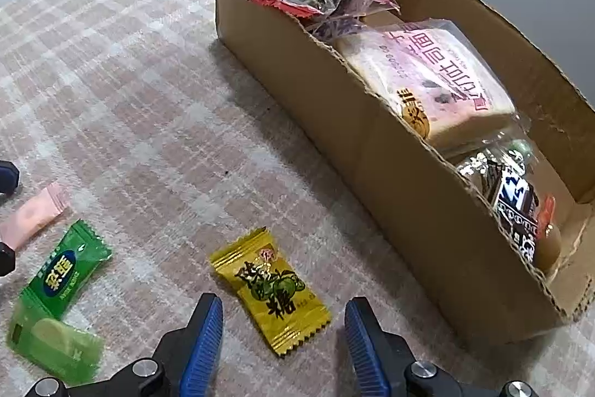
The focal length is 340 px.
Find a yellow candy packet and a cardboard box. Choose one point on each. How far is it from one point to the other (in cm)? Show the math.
Yellow candy packet: at (285, 311), depth ≈ 12.9 cm
Cardboard box: at (429, 211), depth ≈ 11.4 cm
Difference in the image plane ≈ 6.5 cm
Depth difference = 12.9 − 11.4 = 1.5 cm
Distance = √(difference in the image plane² + depth difference²) = √(6.5² + 1.5²) = 6.7 cm
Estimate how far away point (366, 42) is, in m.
0.161
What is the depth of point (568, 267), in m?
0.124
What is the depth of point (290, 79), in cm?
15.6
